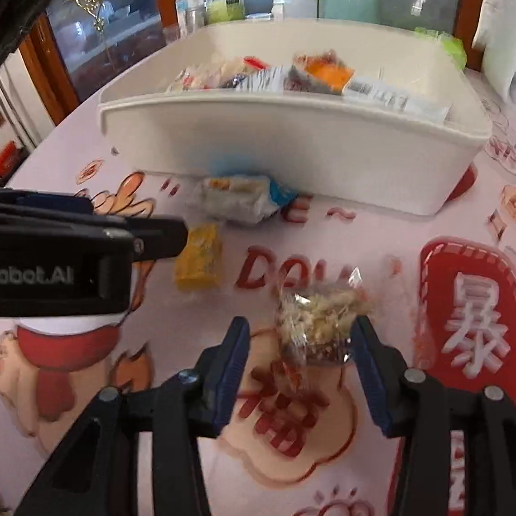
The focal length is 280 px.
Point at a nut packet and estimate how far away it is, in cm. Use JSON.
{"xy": [321, 320], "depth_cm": 12.5}
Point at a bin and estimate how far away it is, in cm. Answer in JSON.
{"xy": [290, 108], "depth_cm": 13.9}
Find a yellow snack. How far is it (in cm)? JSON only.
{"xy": [201, 257], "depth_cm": 16.0}
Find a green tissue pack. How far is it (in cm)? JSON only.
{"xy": [448, 44], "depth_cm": 29.6}
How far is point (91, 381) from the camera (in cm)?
13.4
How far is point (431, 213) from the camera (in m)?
0.189
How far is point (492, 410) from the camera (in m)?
0.055
